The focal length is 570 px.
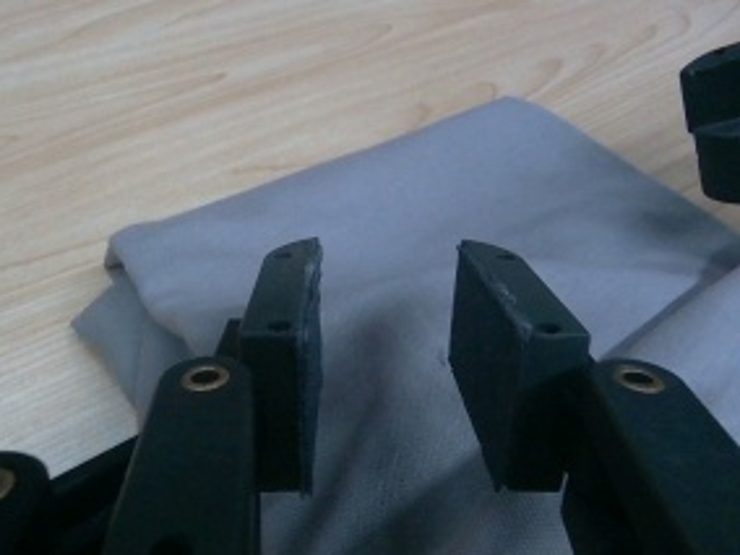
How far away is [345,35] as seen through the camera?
291 millimetres

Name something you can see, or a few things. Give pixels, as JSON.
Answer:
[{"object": "cloth", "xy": [392, 287]}]

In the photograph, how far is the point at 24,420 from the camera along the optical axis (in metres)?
0.157

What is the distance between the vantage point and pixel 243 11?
290 mm

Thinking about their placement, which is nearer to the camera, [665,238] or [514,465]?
[514,465]

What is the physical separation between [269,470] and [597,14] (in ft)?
1.163

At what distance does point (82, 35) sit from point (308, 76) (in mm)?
110

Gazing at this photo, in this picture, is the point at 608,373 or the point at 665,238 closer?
the point at 608,373

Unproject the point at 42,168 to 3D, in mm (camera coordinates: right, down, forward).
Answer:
(-126, -42, 210)

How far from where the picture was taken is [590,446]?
0.072 metres

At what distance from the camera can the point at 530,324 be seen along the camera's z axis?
0.258 ft

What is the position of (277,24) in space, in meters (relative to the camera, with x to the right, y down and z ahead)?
(-0.048, -0.130, 0.287)

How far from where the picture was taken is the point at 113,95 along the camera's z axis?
23.9cm

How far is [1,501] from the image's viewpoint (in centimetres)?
5.4

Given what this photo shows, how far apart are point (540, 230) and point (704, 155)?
61 mm

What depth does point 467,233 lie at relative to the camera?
0.207 meters

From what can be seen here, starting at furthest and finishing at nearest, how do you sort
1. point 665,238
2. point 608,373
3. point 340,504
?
point 665,238, point 340,504, point 608,373

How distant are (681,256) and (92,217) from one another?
0.212 metres
